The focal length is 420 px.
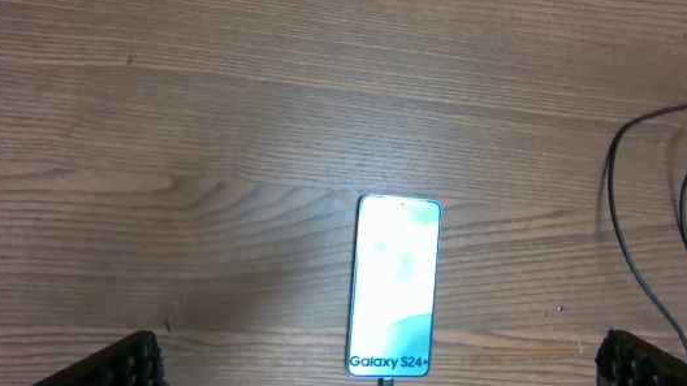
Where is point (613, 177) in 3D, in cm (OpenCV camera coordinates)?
(28.0, -1.6, 42.2)

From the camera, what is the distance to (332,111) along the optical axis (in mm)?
379

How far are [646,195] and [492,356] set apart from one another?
9.41 inches

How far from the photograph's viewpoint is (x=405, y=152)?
1.270 ft

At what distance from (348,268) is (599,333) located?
26.8 cm

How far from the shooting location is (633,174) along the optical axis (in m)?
0.426

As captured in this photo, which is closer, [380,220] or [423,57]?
[380,220]

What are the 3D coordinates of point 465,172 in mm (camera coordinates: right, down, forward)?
(115, -20, 396)

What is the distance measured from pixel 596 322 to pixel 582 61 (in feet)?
0.880

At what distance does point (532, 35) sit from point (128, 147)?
39.0 centimetres

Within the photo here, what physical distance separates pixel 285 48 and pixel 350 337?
0.258 metres

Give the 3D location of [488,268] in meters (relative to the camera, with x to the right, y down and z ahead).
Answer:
(0.138, 0.072, 0.392)

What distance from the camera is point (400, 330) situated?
0.365 m

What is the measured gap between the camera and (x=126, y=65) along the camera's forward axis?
0.355 meters

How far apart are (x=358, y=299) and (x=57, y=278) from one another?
0.237m

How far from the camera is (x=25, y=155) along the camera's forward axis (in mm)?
338

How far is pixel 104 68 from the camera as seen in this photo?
1.155ft

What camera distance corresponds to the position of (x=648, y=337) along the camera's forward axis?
0.416 m

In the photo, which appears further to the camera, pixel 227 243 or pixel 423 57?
pixel 423 57

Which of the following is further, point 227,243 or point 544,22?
point 544,22

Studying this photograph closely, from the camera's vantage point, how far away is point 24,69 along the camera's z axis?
13.50 inches
